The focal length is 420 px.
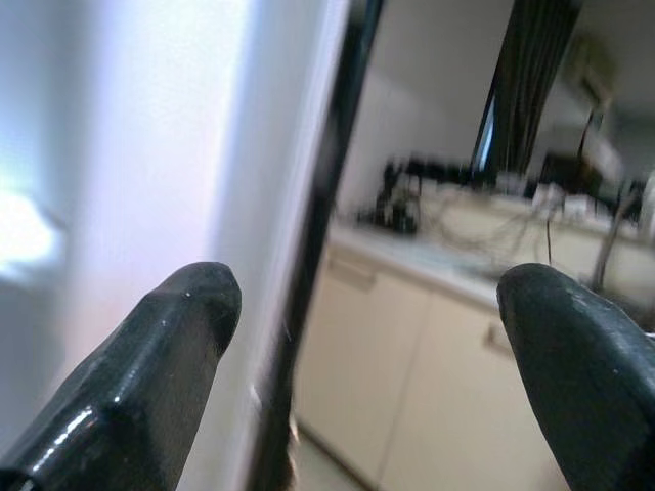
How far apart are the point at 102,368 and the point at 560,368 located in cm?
7.7

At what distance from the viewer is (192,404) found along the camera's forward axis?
0.075 metres

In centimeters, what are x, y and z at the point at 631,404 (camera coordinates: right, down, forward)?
(4.4, 2.3, 6.0)

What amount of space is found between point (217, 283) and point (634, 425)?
75 mm

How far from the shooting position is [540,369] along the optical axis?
8.2 centimetres

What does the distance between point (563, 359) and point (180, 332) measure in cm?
6.7

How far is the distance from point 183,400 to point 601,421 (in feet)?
0.226

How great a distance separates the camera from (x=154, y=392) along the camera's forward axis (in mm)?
62

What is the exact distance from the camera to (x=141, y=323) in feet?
0.226

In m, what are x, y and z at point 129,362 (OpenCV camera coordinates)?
(-0.030, 0.017, 0.061)

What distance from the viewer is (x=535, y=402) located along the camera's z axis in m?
0.084

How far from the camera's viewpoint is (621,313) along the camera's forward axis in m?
0.076

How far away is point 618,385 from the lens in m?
0.063

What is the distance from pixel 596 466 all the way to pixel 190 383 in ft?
0.228

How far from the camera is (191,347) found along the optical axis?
0.239ft

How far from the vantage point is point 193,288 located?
0.268 feet

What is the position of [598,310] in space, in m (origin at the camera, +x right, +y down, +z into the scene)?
(0.048, 0.012, 0.074)
